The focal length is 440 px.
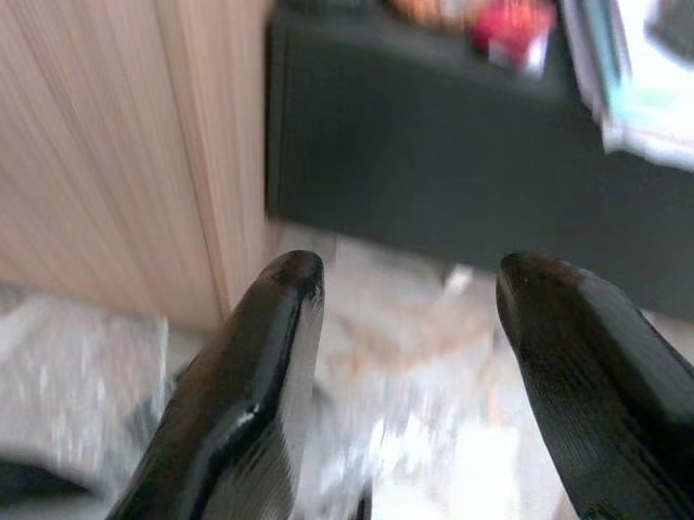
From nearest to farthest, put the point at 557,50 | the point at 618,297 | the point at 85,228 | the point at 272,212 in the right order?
the point at 618,297
the point at 557,50
the point at 85,228
the point at 272,212

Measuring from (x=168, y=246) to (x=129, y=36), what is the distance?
0.31 meters

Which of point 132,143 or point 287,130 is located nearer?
point 132,143

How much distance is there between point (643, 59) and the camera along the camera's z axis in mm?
390

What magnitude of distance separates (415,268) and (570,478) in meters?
0.90

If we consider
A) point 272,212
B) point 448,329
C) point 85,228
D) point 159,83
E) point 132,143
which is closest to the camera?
point 159,83

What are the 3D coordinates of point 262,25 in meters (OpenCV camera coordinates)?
(-0.082, -0.240, 0.460)

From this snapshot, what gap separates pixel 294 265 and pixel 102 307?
878 millimetres

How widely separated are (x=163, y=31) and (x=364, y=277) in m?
0.69

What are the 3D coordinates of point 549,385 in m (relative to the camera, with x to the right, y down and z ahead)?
(0.037, 0.023, 0.078)

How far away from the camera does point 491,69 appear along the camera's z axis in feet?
1.48

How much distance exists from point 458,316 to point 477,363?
10.1 centimetres

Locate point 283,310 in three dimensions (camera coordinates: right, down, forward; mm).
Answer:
(-9, 9, 69)

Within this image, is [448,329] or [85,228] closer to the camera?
[85,228]

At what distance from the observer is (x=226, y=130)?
437 mm

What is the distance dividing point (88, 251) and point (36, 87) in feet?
1.06

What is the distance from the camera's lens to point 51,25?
293 millimetres

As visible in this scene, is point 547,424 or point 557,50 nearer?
point 547,424

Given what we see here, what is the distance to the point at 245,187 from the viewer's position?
56.4 cm

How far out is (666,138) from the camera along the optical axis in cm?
46.4

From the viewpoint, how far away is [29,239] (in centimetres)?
62.0

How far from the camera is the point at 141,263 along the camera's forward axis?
2.072ft

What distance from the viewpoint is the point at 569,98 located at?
0.46m
